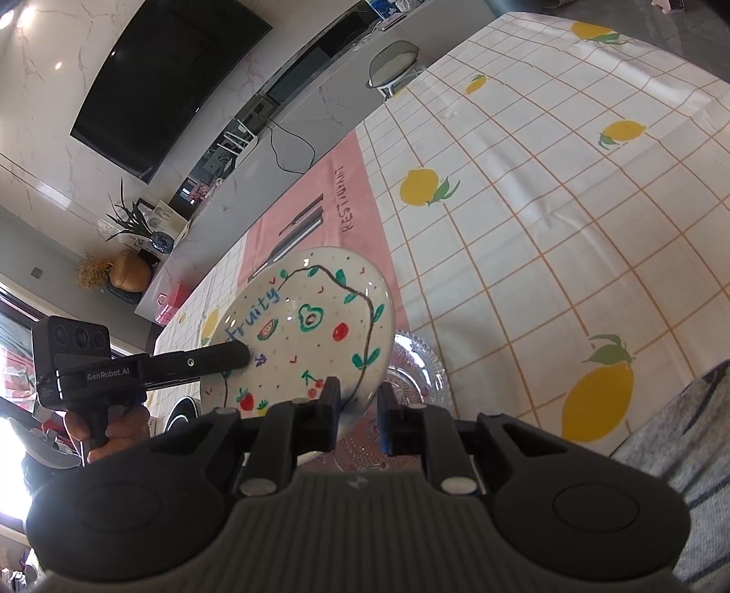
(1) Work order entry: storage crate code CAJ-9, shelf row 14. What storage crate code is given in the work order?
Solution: The storage crate code is CAJ-9.
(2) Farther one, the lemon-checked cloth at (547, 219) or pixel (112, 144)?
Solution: Pixel (112, 144)
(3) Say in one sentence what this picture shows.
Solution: Black grippers are handling a fruit-decorated plate above a table with a lemon-print cloth, in a room with a large dark screen on the wall.
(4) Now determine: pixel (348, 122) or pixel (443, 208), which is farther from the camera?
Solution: Pixel (348, 122)
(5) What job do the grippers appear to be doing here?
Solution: A hand-held gripper seems to be picking up or placing a fruit-patterned plate at a table.
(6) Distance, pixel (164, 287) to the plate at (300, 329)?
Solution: 245.1cm
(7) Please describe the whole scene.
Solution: A tilted view shows a table covered with a white checked cloth printed with lemons, with a pink mat, cutlery and a clear glass dish on it. Black grippers are at a white plate decorated with colourful fruit, and a hand holds one of them on the left. A wall-mounted screen, a counter and some plants can be seen in the background.
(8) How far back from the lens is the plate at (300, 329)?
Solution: 19.9cm
